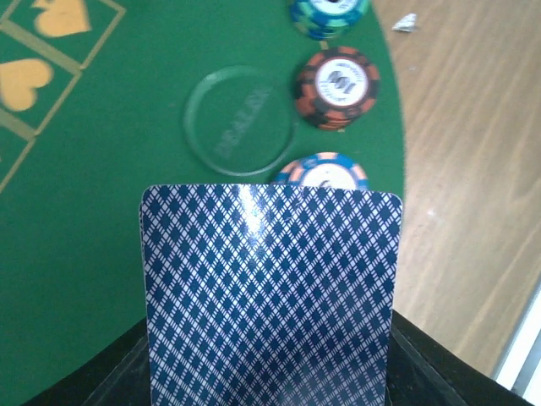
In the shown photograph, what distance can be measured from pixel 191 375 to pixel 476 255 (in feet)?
0.585

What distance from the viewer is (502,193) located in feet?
0.631

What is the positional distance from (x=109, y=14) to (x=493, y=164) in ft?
0.791

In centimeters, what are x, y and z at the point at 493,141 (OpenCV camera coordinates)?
(13.3, -3.8, 19.4)

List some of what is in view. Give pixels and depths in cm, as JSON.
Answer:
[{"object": "playing card", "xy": [270, 288], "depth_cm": 7.6}, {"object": "green mat", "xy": [101, 211], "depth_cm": 18.2}, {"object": "near-rim chips", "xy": [336, 80], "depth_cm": 17.4}]

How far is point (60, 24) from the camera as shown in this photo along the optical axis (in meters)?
0.190

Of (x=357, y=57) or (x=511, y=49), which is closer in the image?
(x=357, y=57)

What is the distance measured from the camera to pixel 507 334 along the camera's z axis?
186 mm

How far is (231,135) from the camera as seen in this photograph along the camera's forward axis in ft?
0.603

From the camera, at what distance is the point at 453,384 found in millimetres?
57

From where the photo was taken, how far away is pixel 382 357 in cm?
7.7

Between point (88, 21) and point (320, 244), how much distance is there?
201 millimetres

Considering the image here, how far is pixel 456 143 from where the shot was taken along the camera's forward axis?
0.194 meters

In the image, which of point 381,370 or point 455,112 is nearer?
point 381,370

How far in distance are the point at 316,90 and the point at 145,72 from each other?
0.322 feet

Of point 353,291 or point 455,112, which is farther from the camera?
point 455,112

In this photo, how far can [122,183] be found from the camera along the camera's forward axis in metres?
0.184

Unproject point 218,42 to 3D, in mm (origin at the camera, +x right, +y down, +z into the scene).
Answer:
(-29, -95, 191)
